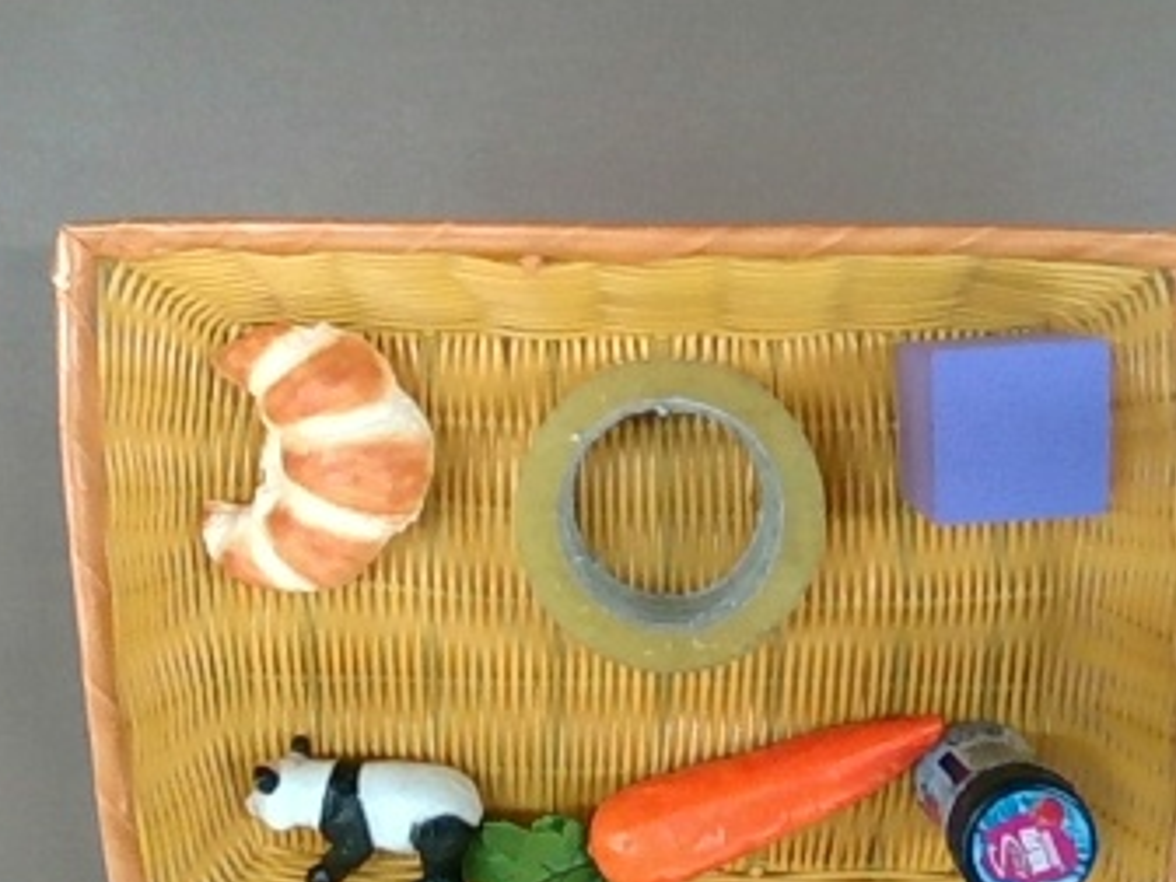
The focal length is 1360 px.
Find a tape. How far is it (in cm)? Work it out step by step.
Location: (652, 628)
Edges: (516, 516), (824, 516)
Apparent size = 824 - 516 = 308 px
True size ≈ 10.9 cm
Distance from the camera = focal length · true size / apparent size = 1360 · 10.9 / 308 = 48.1 cm
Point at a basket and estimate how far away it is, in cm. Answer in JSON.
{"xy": [1062, 628], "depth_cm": 53.0}
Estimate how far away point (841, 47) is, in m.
0.51
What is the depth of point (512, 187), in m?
0.52
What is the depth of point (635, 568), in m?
0.54
